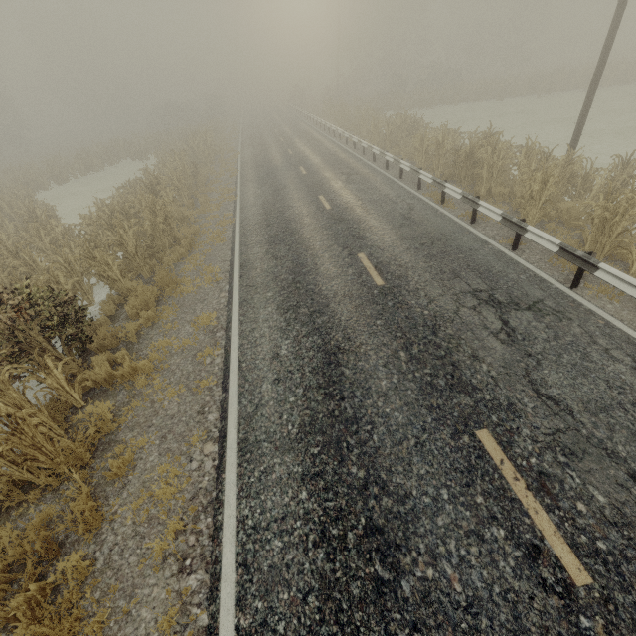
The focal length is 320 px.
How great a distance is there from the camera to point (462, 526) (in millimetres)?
3666

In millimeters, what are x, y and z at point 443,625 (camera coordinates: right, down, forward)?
(1211, 2964, 3064)

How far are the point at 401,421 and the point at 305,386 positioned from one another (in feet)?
5.74

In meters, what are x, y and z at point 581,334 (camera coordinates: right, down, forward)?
(4.80, 0.30, 5.78)

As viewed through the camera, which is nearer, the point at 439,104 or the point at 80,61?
the point at 439,104

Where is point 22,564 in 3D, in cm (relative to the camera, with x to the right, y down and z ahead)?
(-391, 327, 421)

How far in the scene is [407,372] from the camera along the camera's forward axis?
553 cm

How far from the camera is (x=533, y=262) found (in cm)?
807

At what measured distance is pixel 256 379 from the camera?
6.00 metres

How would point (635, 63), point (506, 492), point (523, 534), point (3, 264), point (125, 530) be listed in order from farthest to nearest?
point (635, 63)
point (3, 264)
point (125, 530)
point (506, 492)
point (523, 534)

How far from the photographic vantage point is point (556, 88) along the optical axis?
3005 cm

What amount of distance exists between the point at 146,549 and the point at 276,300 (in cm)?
525

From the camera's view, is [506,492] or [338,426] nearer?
[506,492]

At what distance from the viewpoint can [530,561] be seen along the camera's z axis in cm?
334

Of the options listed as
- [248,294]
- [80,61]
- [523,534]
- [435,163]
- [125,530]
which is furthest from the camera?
[80,61]

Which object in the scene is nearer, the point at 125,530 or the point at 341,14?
the point at 125,530

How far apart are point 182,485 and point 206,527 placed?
81 centimetres

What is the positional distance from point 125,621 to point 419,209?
12.1m

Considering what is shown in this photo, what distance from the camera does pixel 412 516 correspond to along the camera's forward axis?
382 centimetres

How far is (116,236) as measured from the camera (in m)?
11.0

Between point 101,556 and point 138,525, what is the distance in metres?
0.49

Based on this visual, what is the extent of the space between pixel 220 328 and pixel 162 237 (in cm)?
564
